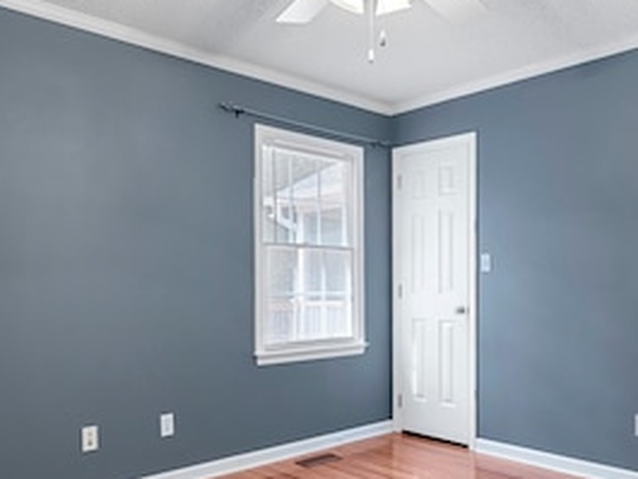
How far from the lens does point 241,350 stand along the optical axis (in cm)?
382

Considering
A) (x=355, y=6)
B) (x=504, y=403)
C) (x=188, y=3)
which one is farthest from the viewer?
(x=504, y=403)

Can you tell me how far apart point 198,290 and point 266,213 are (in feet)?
2.36

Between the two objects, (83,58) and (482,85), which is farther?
(482,85)

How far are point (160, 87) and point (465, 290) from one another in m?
2.37

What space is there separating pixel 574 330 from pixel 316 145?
2.14 m

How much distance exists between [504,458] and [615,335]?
1.12m

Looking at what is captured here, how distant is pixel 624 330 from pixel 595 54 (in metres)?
1.65

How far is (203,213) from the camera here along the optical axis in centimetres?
376

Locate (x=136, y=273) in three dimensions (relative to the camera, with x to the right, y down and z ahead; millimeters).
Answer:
(-1004, 217, 3445)

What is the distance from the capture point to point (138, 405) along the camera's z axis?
3.36m

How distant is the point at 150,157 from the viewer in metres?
3.58

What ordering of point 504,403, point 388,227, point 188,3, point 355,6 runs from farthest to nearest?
point 388,227 → point 504,403 → point 188,3 → point 355,6

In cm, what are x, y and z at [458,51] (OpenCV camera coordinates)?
(86, -109, 379)

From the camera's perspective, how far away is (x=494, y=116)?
4.23 metres

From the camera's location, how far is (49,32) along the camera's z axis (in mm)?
3322

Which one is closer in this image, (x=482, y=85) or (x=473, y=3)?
(x=473, y=3)

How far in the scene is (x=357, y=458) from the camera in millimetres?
3920

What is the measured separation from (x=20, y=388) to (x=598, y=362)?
318 cm

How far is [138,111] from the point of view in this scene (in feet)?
11.7

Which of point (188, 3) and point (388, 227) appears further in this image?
point (388, 227)

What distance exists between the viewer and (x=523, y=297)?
391 centimetres

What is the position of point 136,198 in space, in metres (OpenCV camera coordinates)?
(-1.00, -0.19, 3.51)
